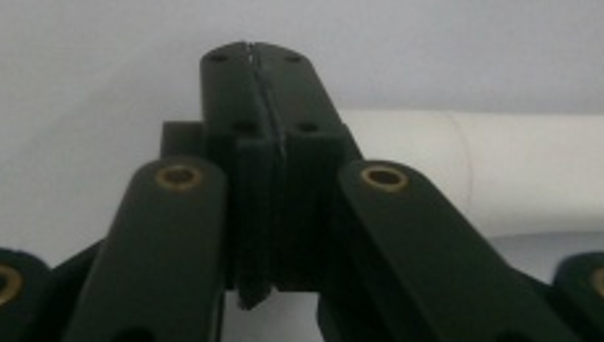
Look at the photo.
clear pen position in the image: not in view
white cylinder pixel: column 576, row 164
